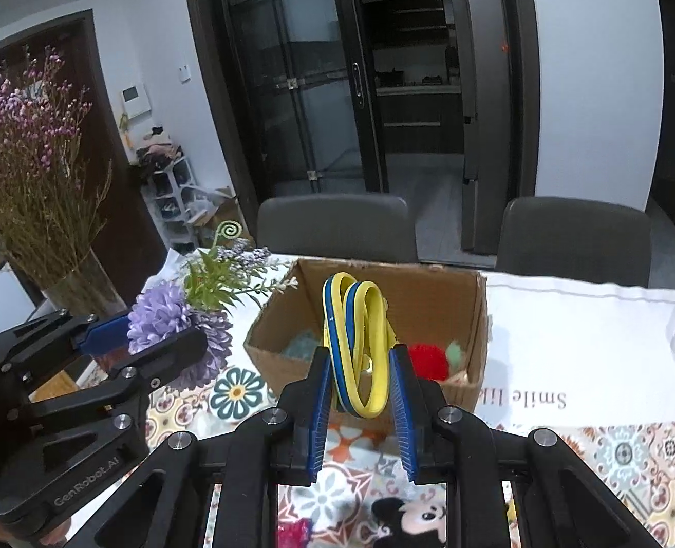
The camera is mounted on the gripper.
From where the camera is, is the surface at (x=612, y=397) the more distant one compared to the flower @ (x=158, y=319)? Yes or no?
Yes
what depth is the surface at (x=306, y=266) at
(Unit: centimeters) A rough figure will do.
40 cm
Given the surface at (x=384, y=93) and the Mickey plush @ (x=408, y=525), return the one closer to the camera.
The Mickey plush @ (x=408, y=525)
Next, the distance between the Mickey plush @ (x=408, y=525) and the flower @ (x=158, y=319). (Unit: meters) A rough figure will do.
0.26 m
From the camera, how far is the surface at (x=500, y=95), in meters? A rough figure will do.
1.12 m
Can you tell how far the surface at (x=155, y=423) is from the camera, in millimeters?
405 mm
